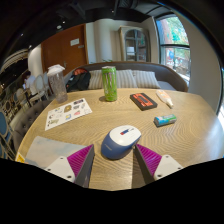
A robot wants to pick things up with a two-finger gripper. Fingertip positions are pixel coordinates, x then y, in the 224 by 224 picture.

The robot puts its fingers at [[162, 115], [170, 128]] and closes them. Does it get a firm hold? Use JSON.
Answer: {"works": true}

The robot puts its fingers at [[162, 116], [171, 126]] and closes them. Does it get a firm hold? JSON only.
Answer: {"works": true}

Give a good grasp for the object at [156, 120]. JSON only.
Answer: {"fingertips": [[160, 114], [169, 129]]}

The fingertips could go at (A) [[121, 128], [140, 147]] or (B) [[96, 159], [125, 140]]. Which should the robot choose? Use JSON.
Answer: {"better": "A", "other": "finger_hits_object"}

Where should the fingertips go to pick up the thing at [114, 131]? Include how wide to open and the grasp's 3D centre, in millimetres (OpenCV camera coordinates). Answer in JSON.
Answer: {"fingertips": [[102, 138], [123, 162]], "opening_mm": 86, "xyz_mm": [0, 90, 193]}

